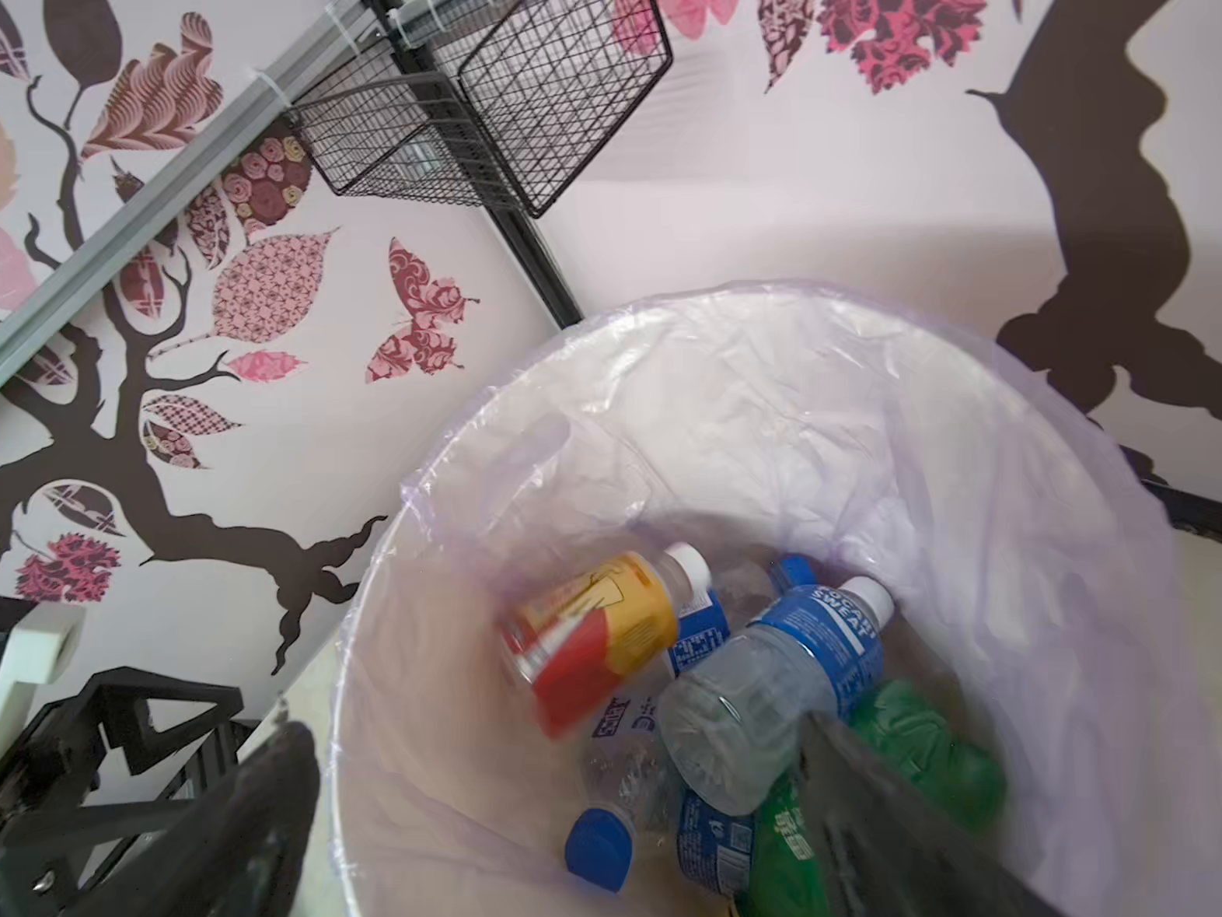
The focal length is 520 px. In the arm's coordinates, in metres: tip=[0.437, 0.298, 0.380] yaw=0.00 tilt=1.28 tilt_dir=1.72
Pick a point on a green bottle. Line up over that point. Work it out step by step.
Green bottle: pixel (919, 743)
Where the gripper would land: (787, 898)
Error right in the picture ~ 0.080 m
Error up in the picture ~ 0.047 m
Picture right, in the arm's axes = (cos(yaw), sin(yaw)) = (cos(0.00), sin(0.00)) = (1.000, 0.000)
Picture up, in the arm's axes = (-sin(yaw), cos(yaw)) = (0.000, 1.000)
Move = error right * picture right + error up * picture up = 0.080 * (1.000, 0.000) + 0.047 * (0.000, 1.000) = (0.080, 0.047) m
Goal = tip + move = (0.437, 0.298) + (0.080, 0.047) = (0.517, 0.345) m
Distance to move = sqrt(0.080**2 + 0.047**2) = 0.093 m
Already lined up (within 0.02 m)? 0.093 >= 0.02, so no
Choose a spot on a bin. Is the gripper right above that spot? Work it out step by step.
Bin: pixel (717, 379)
Where the gripper would land: (787, 898)
Error right in the picture ~ 0.047 m (measured in the arm's xy plane; from this camera angle, the point appears left of the landing spot)
Error up in the picture ~ 0.180 m
Picture right, in the arm's axes = (cos(yaw), sin(yaw)) = (cos(0.00), sin(0.00)) = (1.000, 0.000)
Picture up, in the arm's axes = (-sin(yaw), cos(yaw)) = (0.000, 1.000)
Move = error right * picture right + error up * picture up = 0.047 * (1.000, 0.000) + 0.180 * (0.000, 1.000) = (0.047, 0.180) m
Goal = tip + move = (0.437, 0.298) + (0.047, 0.180) = (0.484, 0.478) m
Distance to move = sqrt(0.047**2 + 0.180**2) = 0.186 m
Lined up (within 0.02 m)? 0.186 >= 0.02, so no
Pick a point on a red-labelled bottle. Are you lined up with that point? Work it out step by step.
Red-labelled bottle: pixel (597, 638)
Where the gripper would land: (787, 898)
Error right in the picture ~ -0.050 m
Error up in the picture ~ 0.093 m
Picture right, in the arm's axes = (cos(yaw), sin(yaw)) = (cos(0.00), sin(0.00)) = (1.000, 0.000)
Picture up, in the arm's axes = (-sin(yaw), cos(yaw)) = (0.000, 1.000)
Move = error right * picture right + error up * picture up = -0.050 * (1.000, 0.000) + 0.093 * (0.000, 1.000) = (-0.050, 0.093) m
Goal = tip + move = (0.437, 0.298) + (-0.050, 0.093) = (0.387, 0.391) m
Distance to move = sqrt((-0.050)**2 + 0.093**2) = 0.106 m
Lined up (within 0.02 m)? 0.106 >= 0.02, so no
